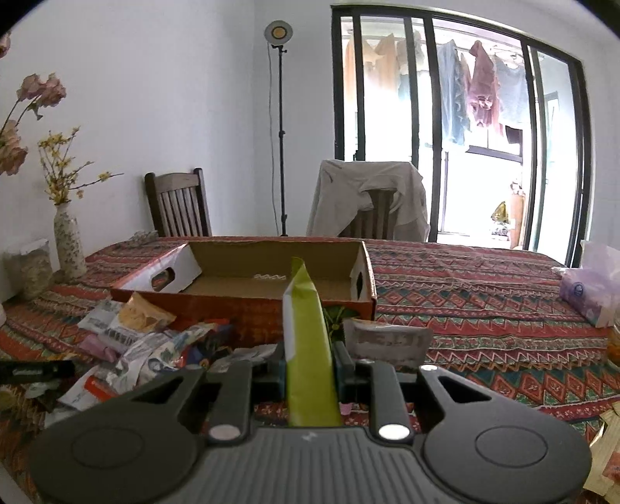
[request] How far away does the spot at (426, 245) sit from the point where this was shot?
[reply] The camera depth at the spot at (426, 245) is 28.1 inches.
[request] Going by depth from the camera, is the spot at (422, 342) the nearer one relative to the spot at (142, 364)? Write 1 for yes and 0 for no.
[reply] 0
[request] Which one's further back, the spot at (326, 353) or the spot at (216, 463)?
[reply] Measured from the camera, the farther of the spot at (326, 353) and the spot at (216, 463) is the spot at (326, 353).
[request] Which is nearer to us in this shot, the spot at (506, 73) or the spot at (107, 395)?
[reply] In the depth comparison of the spot at (506, 73) and the spot at (107, 395), the closer one is the spot at (107, 395).
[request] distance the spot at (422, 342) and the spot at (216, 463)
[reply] A straight line from the spot at (422, 342) to the spot at (216, 463) would be 9.3 inches long.
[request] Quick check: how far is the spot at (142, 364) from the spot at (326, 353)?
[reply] A string stretched from the spot at (142, 364) to the spot at (326, 353) would measure 6.2 inches.
